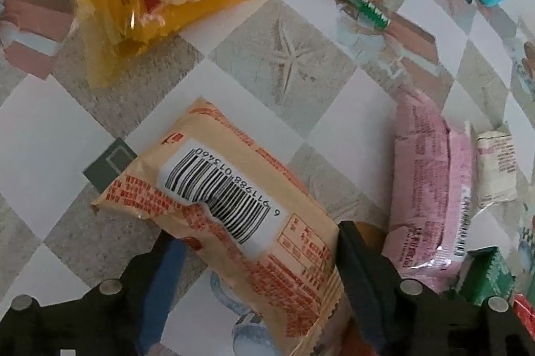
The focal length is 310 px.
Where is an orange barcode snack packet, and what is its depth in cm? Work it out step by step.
Position in the image: (206, 184)
Opposite edges: (212, 268), (290, 172)
Size in the image = sqrt((290 - 212)^2 + (268 - 172)^2) = 124 px
Actual size ≈ 4.3 cm
Depth = focal length * actual size / size in the image = 310 * 4.3 / 124 = 10.8 cm
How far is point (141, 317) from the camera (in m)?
0.07
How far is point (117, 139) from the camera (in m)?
0.13
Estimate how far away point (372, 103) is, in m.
0.17
